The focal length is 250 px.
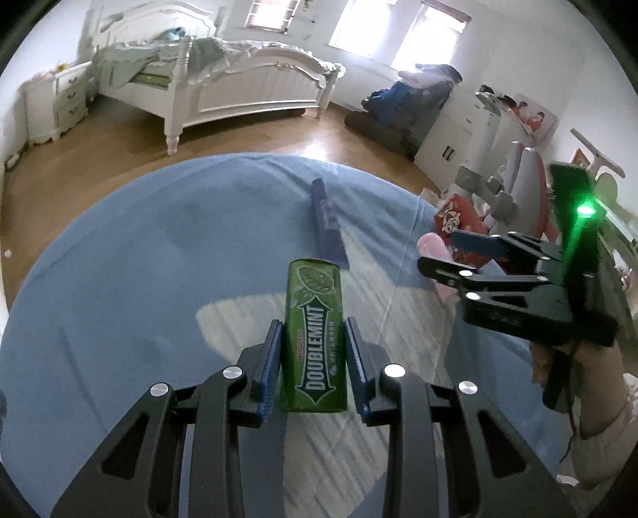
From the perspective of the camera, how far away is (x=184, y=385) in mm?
99

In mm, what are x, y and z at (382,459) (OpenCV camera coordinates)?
(40, 113, 106)

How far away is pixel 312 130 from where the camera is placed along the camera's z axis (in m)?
2.010

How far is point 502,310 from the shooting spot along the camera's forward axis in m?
0.111

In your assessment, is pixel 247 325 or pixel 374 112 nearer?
pixel 247 325

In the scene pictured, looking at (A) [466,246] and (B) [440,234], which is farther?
(B) [440,234]

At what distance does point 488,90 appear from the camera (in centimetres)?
160.2

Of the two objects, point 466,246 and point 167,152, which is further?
point 167,152

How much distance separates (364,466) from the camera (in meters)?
0.102

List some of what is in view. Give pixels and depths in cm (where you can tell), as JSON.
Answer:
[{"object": "nightstand", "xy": [60, 101]}, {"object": "round blue-clothed table", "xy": [139, 247], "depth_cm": 13.1}, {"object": "green Doublemint gum pack", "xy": [314, 332], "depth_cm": 11.2}, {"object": "wooden floor", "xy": [99, 159]}, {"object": "white bed", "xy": [223, 83], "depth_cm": 108.4}]

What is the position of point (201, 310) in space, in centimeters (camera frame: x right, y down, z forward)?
(-6.3, 2.5, 12.7)

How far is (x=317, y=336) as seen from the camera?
0.111 m

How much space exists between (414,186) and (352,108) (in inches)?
70.75

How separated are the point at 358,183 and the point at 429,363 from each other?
207mm

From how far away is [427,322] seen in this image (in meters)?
0.181

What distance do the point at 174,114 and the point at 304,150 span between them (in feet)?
3.158

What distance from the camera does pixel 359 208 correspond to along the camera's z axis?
243 millimetres

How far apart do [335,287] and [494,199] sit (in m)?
0.753
